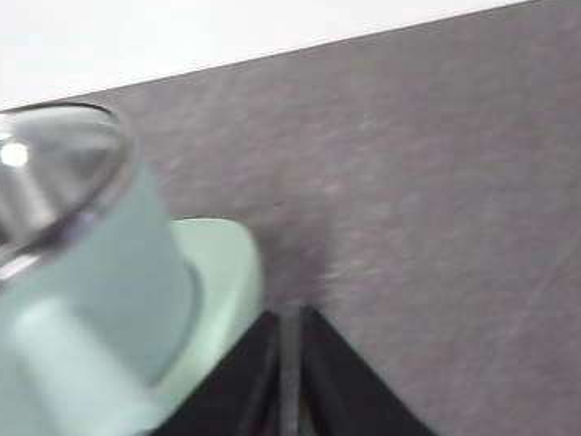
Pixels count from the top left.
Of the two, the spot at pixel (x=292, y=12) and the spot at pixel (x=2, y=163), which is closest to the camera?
It looks like the spot at pixel (x=2, y=163) is nearer.
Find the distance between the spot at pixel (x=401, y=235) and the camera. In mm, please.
The depth is 445 mm.
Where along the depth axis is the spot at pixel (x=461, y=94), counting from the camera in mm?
It's 573 mm away.
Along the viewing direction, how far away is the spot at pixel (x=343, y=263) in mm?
441 mm or so.
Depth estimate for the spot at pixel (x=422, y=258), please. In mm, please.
It's roughly 423 mm from the lens.
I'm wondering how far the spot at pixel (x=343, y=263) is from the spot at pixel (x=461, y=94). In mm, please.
That's roughly 210 mm.
